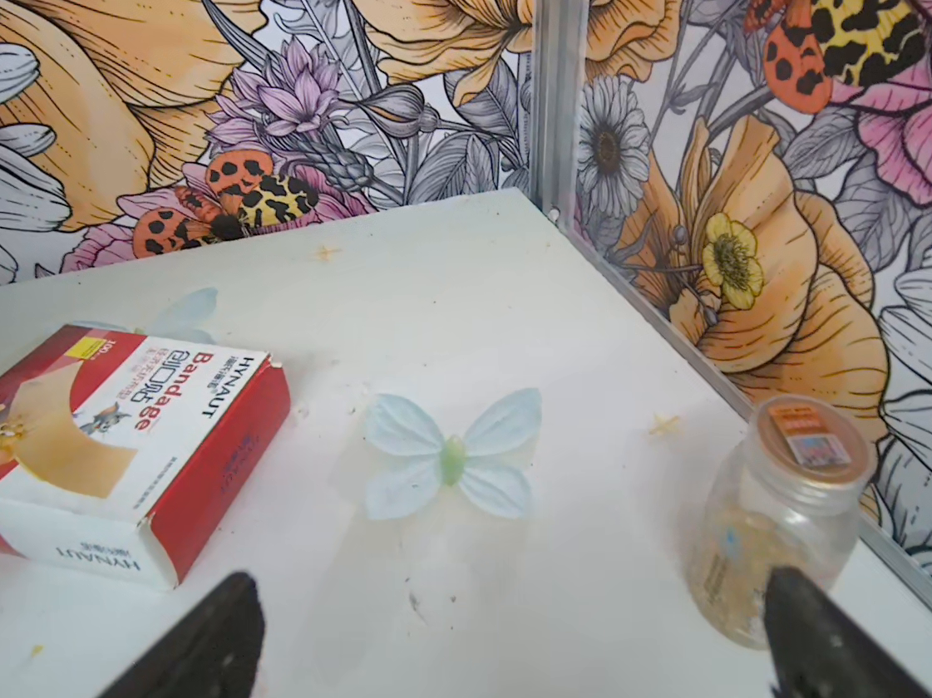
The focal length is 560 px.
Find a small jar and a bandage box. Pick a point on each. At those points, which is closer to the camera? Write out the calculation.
Small jar: at (785, 532), depth ≈ 19.6 cm
Bandage box: at (89, 453), depth ≈ 25.5 cm
Depths: 19.6 < 25.5
Closer: small jar
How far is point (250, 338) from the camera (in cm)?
38.3
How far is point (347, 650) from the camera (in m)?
0.23
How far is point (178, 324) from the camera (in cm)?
39.4
